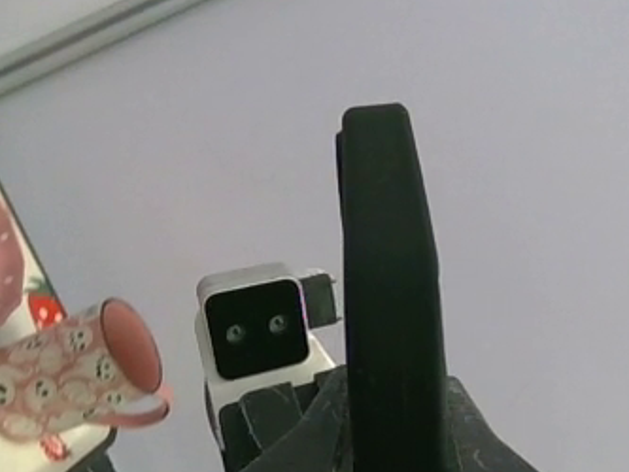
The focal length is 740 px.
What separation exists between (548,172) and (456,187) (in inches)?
3.89

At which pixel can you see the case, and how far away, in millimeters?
[388,270], 92 millimeters

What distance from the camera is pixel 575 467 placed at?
0.754 meters

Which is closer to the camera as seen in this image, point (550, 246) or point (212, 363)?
point (212, 363)

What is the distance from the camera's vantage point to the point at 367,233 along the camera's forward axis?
0.096 m

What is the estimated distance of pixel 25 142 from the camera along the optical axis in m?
0.854

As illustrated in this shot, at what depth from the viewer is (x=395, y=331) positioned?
0.295 feet

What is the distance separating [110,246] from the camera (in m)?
0.838

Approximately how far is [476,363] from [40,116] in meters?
0.541

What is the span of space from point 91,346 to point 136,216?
0.845 ft

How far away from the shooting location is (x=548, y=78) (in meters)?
0.759

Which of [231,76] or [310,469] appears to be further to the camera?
[231,76]

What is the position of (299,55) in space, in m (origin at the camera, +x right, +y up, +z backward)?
(-0.013, 0.190, -0.806)

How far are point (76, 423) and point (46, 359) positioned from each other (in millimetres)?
63

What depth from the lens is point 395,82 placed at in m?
0.789

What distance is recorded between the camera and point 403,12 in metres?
0.788

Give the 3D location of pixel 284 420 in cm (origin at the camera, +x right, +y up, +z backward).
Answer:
(-1.1, -6.9, -27.7)
